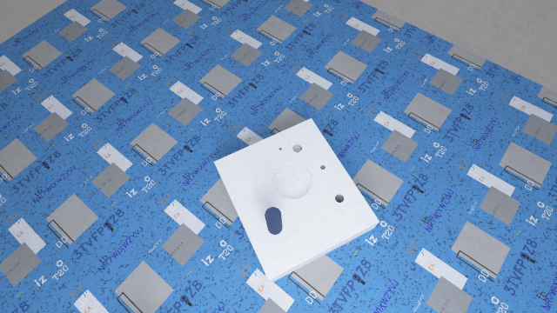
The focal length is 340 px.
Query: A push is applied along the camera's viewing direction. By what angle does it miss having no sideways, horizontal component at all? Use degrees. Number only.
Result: 27
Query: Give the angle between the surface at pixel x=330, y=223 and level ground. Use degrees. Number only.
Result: 0
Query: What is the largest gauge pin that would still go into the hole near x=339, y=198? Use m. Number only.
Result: 0.011
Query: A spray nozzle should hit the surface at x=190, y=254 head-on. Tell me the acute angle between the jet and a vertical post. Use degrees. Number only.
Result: 0
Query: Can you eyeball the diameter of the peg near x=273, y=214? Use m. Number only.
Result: 0.018
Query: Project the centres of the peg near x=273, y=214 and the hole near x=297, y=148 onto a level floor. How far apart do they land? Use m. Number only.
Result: 0.115
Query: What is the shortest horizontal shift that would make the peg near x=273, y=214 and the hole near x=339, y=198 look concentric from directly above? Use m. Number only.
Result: 0.091
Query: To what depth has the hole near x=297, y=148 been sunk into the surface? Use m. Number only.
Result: 0.012
